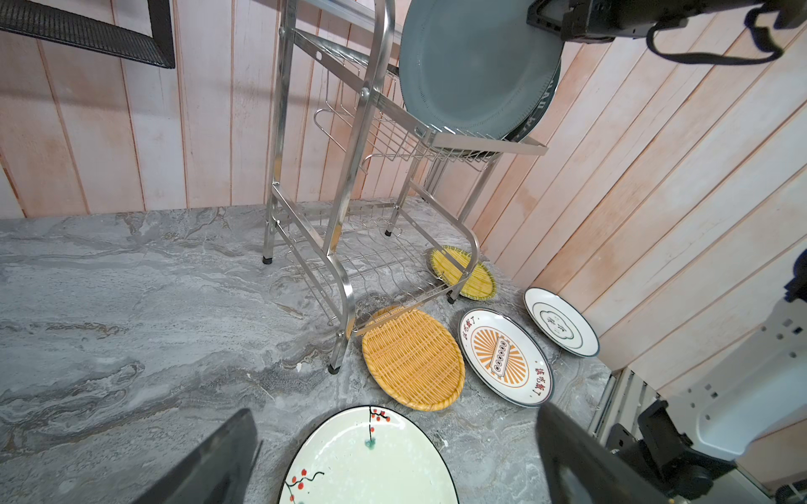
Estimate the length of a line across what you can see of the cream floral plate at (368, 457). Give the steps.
Actual size ≈ 17.4 cm
Edges: (296, 454), (439, 454)
Size in the image = 439 - 296 = 143 px
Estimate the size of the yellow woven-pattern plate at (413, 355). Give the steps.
Actual size ≈ 15.3 cm
Edges: (394, 318), (438, 410)
Size in the image = √((438 - 394)² + (410 - 318)²) = 102 px
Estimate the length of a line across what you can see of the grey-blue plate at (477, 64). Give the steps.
Actual size ≈ 21.2 cm
Edges: (399, 69), (557, 69)
Size in the image = 557 - 399 = 158 px
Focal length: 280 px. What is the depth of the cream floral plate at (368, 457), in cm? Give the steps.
Depth = focal length · actual size / size in the image = 280 · 17.4 / 143 = 34.1 cm
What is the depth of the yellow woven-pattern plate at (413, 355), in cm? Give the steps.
Depth = focal length · actual size / size in the image = 280 · 15.3 / 102 = 42.0 cm
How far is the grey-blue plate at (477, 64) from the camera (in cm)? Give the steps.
Depth = focal length · actual size / size in the image = 280 · 21.2 / 158 = 37.6 cm
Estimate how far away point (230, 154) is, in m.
0.554
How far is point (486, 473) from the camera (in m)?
0.383
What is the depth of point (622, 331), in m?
0.697
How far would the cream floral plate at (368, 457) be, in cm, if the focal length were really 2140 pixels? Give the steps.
Depth = focal length · actual size / size in the image = 2140 · 17.4 / 143 = 260.4 cm
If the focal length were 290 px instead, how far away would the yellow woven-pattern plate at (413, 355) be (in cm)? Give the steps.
Depth = focal length · actual size / size in the image = 290 · 15.3 / 102 = 43.5 cm
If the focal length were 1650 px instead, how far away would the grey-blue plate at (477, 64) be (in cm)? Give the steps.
Depth = focal length · actual size / size in the image = 1650 · 21.2 / 158 = 221.4 cm
